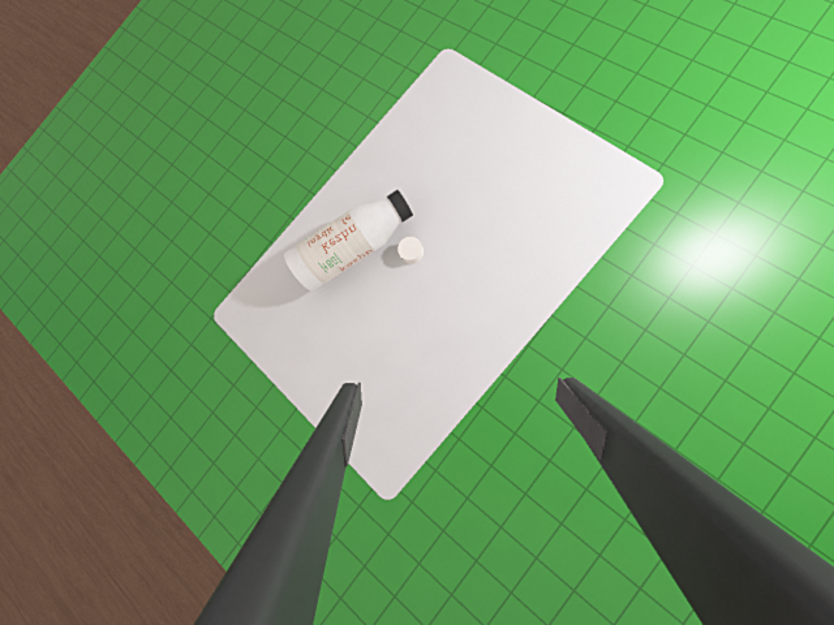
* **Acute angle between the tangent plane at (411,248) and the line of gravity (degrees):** 90°
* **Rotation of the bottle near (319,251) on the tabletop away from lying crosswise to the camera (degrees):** 31°
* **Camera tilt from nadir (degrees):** 13°
